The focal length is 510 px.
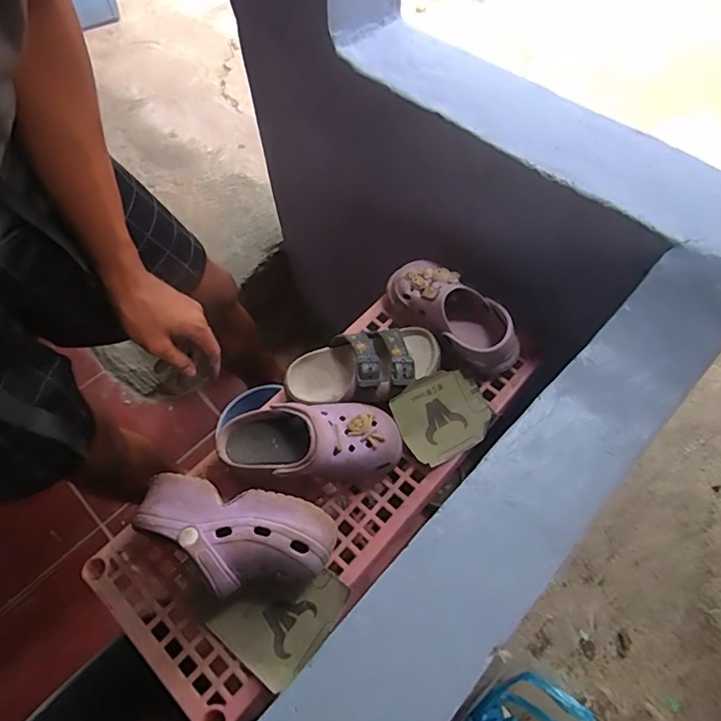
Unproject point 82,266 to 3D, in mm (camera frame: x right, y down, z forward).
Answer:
(-259, -87, 474)

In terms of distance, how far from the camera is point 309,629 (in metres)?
0.486

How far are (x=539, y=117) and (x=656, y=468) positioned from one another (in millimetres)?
550

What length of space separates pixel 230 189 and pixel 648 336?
1.092 m

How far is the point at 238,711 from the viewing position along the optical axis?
1.513ft

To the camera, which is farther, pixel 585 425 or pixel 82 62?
pixel 585 425

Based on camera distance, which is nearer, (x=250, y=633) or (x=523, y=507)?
(x=523, y=507)

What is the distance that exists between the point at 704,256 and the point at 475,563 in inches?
13.62

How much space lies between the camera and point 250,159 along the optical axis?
4.442ft

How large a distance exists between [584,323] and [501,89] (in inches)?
12.04

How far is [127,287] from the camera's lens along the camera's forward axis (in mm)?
501

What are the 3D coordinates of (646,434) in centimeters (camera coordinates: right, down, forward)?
(25.3, 6.5, 44.5)

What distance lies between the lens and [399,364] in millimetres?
591

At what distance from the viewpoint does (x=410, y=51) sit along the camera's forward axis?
0.665 m

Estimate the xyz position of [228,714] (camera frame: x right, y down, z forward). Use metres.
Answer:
(-0.120, 0.322, 0.459)

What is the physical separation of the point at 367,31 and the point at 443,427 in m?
0.526

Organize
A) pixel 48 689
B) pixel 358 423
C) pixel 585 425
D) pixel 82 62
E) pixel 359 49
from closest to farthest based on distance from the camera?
pixel 82 62 → pixel 585 425 → pixel 358 423 → pixel 359 49 → pixel 48 689

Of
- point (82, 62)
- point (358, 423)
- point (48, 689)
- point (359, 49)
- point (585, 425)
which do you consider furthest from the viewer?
point (48, 689)

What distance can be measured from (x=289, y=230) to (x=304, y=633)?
0.830 m

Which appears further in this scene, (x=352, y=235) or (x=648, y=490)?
(x=352, y=235)

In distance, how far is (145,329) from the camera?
20.32 inches

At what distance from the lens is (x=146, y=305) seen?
1.684 ft

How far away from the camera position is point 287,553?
0.456m
